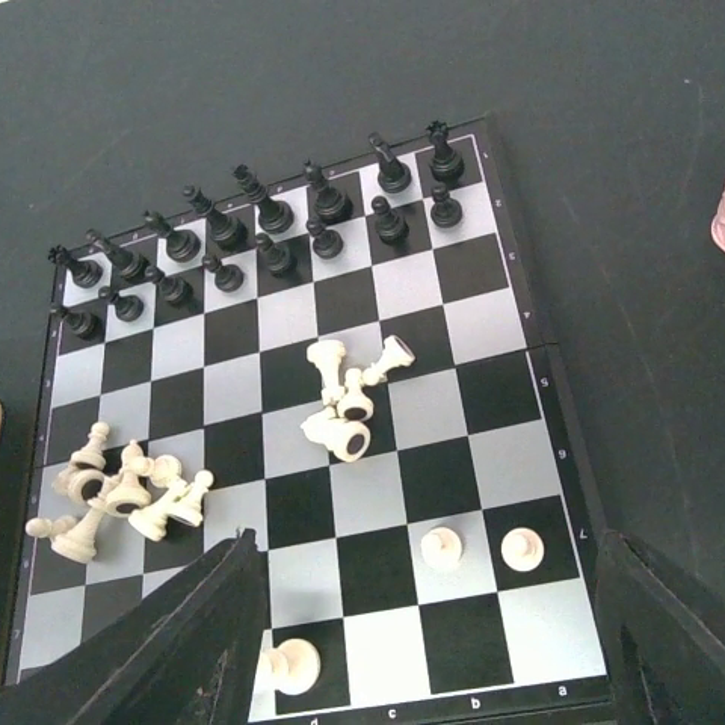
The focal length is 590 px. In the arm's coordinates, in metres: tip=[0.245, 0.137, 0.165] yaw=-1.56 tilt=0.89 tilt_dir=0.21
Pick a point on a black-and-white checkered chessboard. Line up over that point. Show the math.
Black-and-white checkered chessboard: at (209, 381)
Going straight down, the gripper lands at: (519, 600)
Error right in the image ≈ -0.147 m
Error up in the image ≈ 0.103 m
Image right, in the arm's axes = (cos(yaw), sin(yaw)) = (cos(-1.56), sin(-1.56)) = (0.011, -1.000)
Image up, in the arm's axes = (-sin(yaw), cos(yaw)) = (1.000, 0.011)
Move = error right · image right + error up · image up = -0.147 · (0.011, -1.000) + 0.103 · (1.000, 0.011) = (0.101, 0.148) m
Goal = tip + move = (0.245, 0.137) + (0.101, 0.148) = (0.346, 0.285) m
Length of the move = √(0.101² + 0.148²) = 0.179 m
Lined up before moving (within 0.02 m)? 0.179 ≥ 0.02, so no
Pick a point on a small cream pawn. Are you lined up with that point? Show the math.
Small cream pawn: at (289, 668)
Going straight down, the gripper lands at: (519, 600)
Error right in the image ≈ -0.086 m
Error up in the image ≈ -0.024 m
Image right, in the arm's axes = (cos(yaw), sin(yaw)) = (cos(-1.56), sin(-1.56)) = (0.011, -1.000)
Image up, in the arm's axes = (-sin(yaw), cos(yaw)) = (1.000, 0.011)
Move = error right · image right + error up · image up = -0.086 · (0.011, -1.000) + (-0.024) · (1.000, 0.011) = (-0.025, 0.086) m
Goal = tip + move = (0.245, 0.137) + (-0.025, 0.086) = (0.220, 0.223) m
Length of the move = √((-0.025)² + 0.086²) = 0.090 m
Lined up (within 0.02 m)? 0.090 ≥ 0.02, so no
